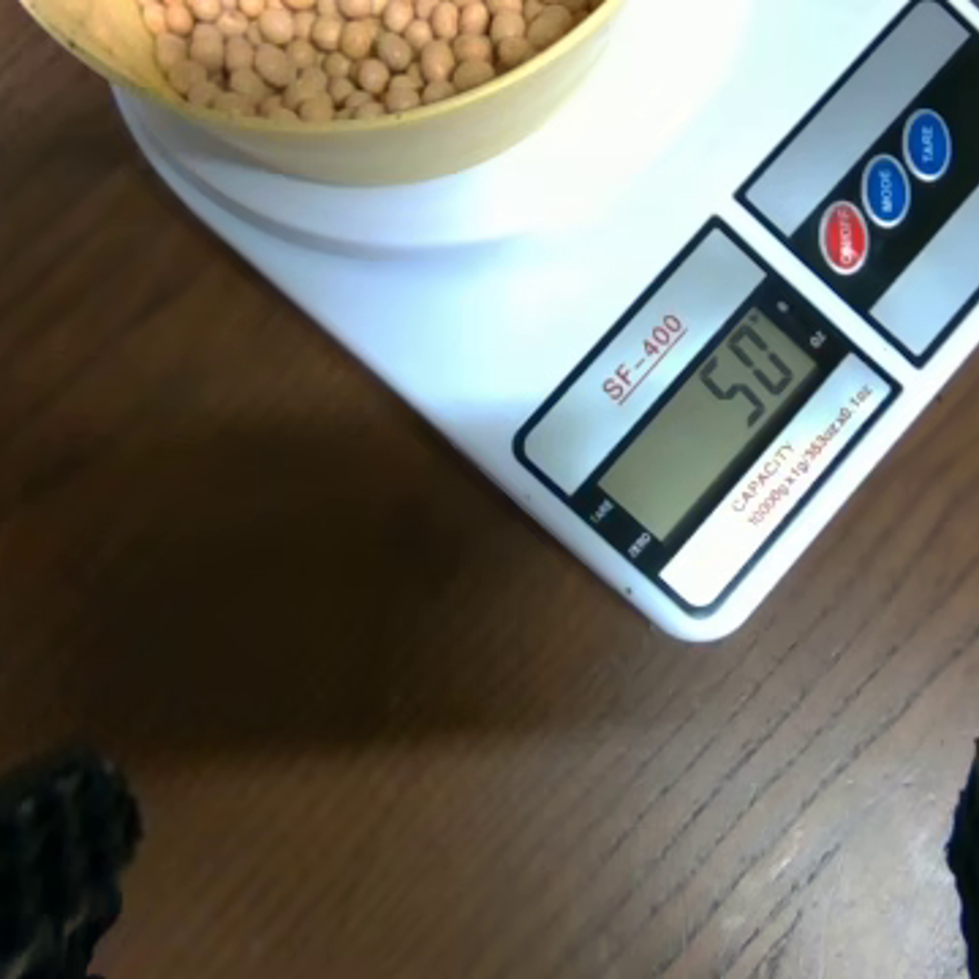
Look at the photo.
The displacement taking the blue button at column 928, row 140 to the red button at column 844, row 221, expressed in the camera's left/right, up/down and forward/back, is 2 centimetres to the left, 2 centimetres down and 0 centimetres back.
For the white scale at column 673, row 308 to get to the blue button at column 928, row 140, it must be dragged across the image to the right.
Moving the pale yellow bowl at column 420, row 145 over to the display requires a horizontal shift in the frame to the right.
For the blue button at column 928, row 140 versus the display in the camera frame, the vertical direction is up.
